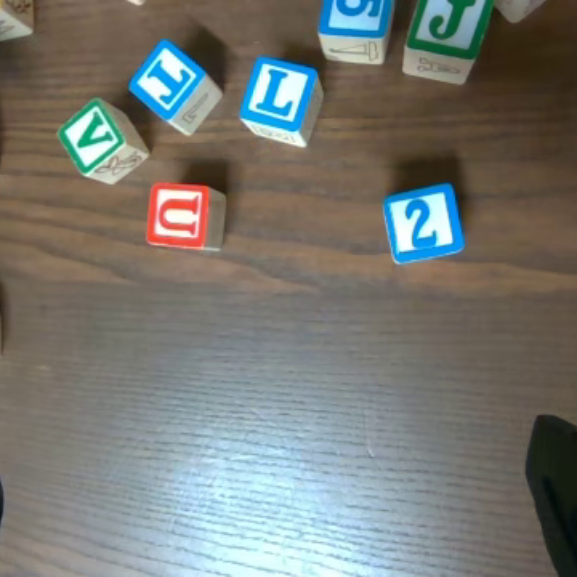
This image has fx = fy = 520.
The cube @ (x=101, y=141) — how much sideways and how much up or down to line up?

7.3 cm left / 2.9 cm up

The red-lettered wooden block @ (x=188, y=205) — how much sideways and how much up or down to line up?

2.8 cm left / 0.2 cm up

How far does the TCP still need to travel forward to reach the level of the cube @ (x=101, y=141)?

approximately 19.5 cm

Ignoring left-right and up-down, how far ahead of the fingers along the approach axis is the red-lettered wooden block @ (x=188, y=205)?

approximately 17.2 cm

